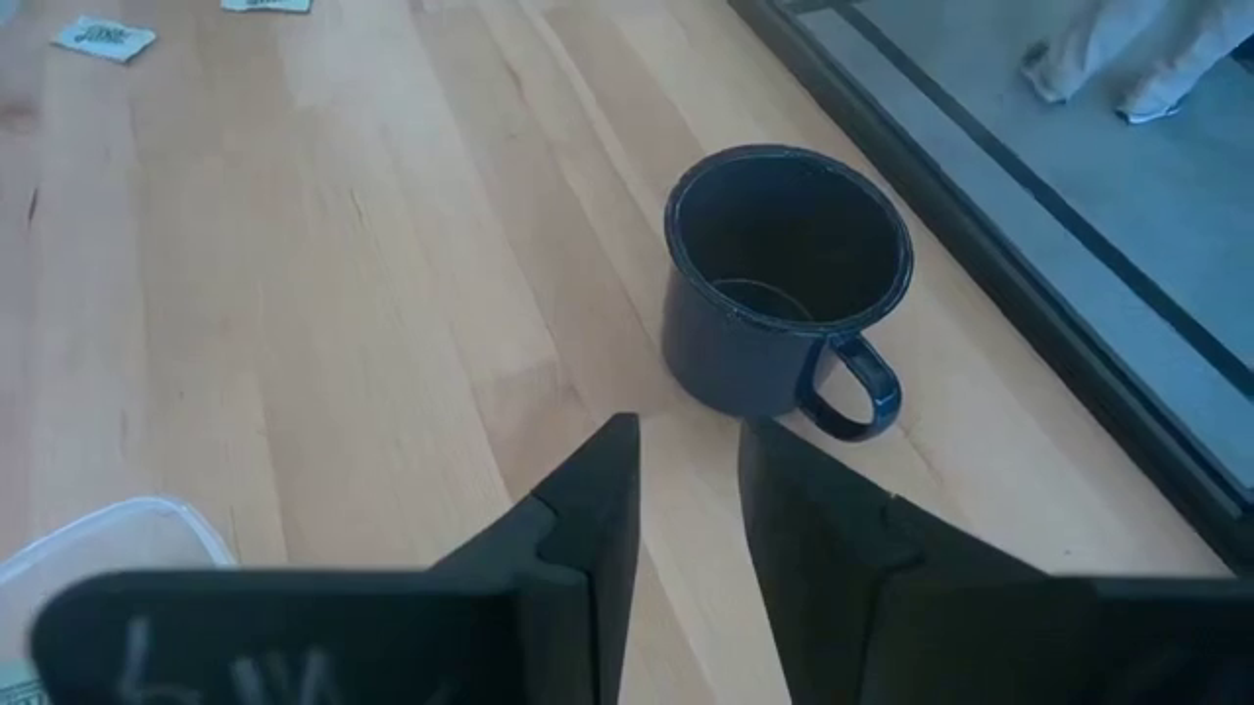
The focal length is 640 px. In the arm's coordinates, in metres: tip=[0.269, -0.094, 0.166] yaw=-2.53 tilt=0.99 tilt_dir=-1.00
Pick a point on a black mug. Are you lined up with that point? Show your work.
Black mug: at (786, 275)
Where the gripper would land if it went straight down: (630, 659)
Error right in the picture: about 0.079 m
Error up in the picture: about 0.178 m
Picture right, in the arm's axes = (cos(yaw), sin(yaw)) = (cos(-2.53), sin(-2.53)) = (-0.819, -0.574)
Picture up, in the arm's axes = (-sin(yaw), cos(yaw)) = (0.574, -0.819)
Move = error right * picture right + error up * picture up = 0.079 * (-0.819, -0.574) + 0.178 * (0.574, -0.819) = (0.037, -0.191) m
Goal = tip + move = (0.269, -0.094) + (0.037, -0.191) = (0.306, -0.285) m
Distance to move = sqrt(0.037^2 + (-0.191)^2) = 0.195 m
Lined up (within 0.02 m)? 0.195 >= 0.02, so no
